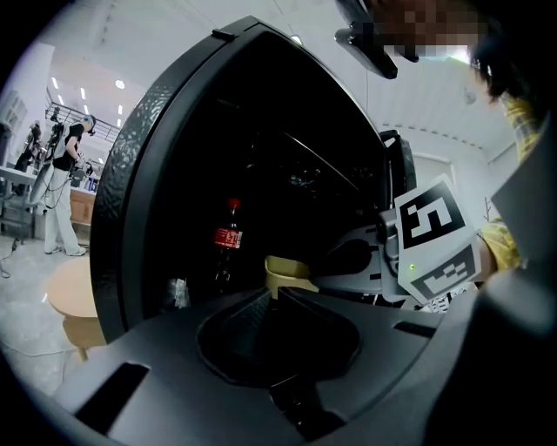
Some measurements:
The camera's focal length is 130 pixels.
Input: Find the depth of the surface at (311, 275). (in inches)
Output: 7.0in.
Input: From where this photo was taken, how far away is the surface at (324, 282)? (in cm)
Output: 15.2cm.
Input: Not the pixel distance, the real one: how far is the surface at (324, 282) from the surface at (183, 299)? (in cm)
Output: 18.1cm.
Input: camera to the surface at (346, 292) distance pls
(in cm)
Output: 13.0cm.
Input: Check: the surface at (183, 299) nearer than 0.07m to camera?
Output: No.
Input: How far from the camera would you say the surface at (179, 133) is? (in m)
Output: 0.060m.
